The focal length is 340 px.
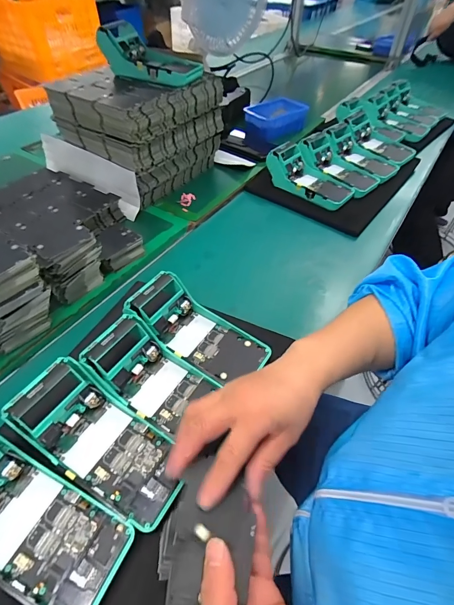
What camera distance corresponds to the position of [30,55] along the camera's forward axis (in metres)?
1.816

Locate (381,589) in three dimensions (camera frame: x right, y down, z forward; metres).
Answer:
(0.084, 0.157, 0.184)

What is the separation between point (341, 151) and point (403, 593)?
0.751 meters

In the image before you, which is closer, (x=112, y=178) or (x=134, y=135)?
(x=134, y=135)

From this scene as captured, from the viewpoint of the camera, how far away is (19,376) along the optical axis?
0.413 m

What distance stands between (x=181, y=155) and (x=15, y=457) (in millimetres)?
525

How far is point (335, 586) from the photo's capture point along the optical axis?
0.659ft

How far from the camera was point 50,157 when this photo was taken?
2.057 feet

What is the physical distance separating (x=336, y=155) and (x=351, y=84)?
1.018 m

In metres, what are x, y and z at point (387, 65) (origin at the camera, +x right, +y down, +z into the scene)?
(0.583, -0.864, 1.225)

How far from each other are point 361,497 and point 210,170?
65.9 cm

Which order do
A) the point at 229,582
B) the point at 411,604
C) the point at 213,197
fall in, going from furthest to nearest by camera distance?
the point at 213,197 → the point at 229,582 → the point at 411,604

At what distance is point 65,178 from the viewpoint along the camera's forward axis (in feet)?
1.963

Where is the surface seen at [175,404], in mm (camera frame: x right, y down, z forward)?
(-55, 110, 360)

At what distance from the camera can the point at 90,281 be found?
0.473 meters

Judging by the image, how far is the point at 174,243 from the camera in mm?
555

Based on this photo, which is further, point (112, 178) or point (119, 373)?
point (112, 178)

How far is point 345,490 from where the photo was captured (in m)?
0.229

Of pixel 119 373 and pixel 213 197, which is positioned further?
pixel 213 197

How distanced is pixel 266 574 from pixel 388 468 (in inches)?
5.17

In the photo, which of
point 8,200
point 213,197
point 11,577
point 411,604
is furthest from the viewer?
point 213,197

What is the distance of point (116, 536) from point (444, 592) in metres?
0.236
